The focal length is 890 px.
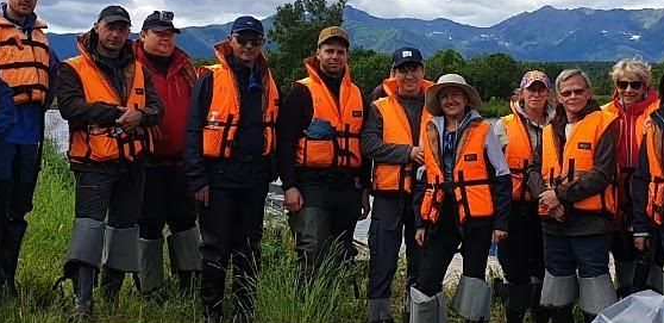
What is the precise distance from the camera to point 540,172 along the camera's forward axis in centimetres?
562

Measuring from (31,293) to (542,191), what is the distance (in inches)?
130

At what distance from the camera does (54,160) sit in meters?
15.3

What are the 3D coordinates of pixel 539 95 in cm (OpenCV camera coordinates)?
(137, -43, 575)

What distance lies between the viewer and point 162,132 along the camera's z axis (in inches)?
232

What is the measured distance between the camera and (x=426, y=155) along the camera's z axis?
5392mm

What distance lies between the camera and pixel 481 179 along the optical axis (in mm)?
5314

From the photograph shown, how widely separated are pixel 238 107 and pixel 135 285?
5.60ft

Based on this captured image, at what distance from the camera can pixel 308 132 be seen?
5.62 meters

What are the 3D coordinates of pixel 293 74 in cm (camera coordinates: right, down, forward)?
(-227, -524, 5341)

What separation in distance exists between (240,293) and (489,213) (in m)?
1.85

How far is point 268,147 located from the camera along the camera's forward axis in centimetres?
569

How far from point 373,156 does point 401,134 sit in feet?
0.75

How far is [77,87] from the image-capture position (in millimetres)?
5666

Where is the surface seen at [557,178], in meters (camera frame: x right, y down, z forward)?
(1.41, 0.10, 5.46)

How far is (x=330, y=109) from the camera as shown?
5.61m

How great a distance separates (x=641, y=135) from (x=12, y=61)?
4.00 metres

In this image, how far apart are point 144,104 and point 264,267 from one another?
1349 millimetres
